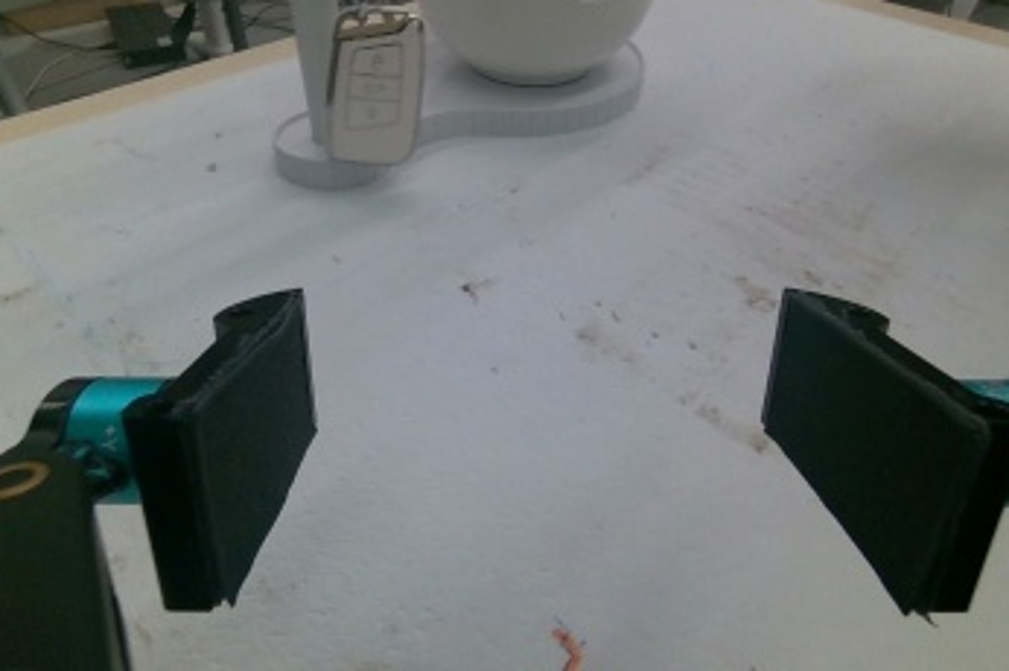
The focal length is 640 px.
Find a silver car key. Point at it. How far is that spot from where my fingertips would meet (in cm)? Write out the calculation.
Where the fingertips would meet: pixel (538, 363), depth ~ 11.4 cm
Silver car key: pixel (377, 33), depth ~ 26.0 cm
Ahead = object depth - fingertip depth = 26.0 - 11.4 = 14.6 cm
Right of the fingertips ~ -5.4 cm
Down from the fingertips ~ -12.6 cm
Straight-line distance = sqrt(ahead**2 + right**2 + down**2) = sqrt(14.6**2 + (-5.4)**2 + (-12.6)**2) = 20.0 cm
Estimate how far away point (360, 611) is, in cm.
16.4
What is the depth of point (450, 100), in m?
0.35
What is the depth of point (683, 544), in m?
0.18
